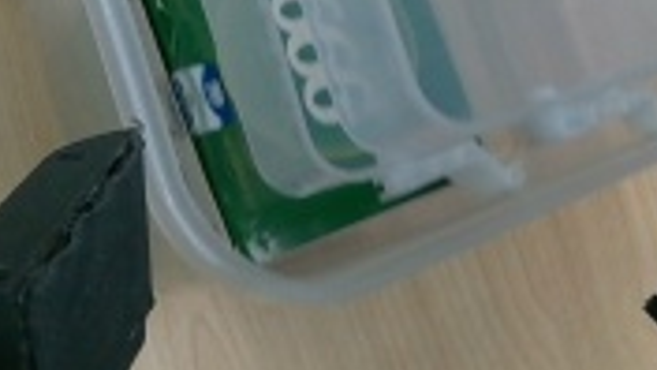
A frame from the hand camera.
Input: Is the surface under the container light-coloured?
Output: Yes, it is light
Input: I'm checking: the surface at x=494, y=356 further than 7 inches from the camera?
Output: Yes.
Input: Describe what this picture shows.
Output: A translucent plastic container holding a green item and clear or whitish plastic pieces sits on a light wood-look surface, with a dark gripper finger at the left.
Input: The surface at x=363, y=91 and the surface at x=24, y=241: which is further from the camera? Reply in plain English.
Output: Of the surface at x=363, y=91 and the surface at x=24, y=241, the one farther from the camera is the surface at x=363, y=91.
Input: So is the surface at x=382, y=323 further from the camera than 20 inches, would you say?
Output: No.
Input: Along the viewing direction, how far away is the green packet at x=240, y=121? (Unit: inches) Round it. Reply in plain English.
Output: The z-distance from the camera to the green packet at x=240, y=121 is 7 inches.
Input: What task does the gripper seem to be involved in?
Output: Handling items in a plastic bin
